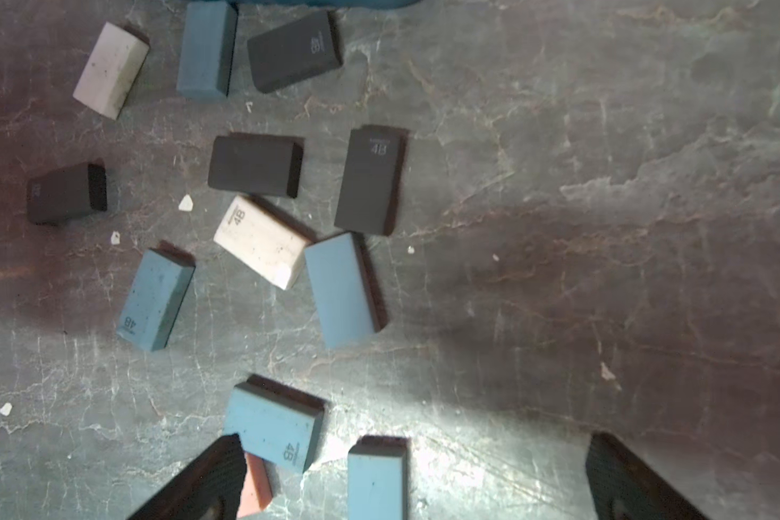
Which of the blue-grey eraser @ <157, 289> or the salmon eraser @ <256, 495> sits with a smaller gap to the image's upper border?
the blue-grey eraser
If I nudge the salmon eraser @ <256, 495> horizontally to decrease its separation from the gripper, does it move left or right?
right
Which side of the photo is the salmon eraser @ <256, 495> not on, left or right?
right
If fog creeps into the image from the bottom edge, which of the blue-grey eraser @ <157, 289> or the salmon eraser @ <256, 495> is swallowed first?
the salmon eraser
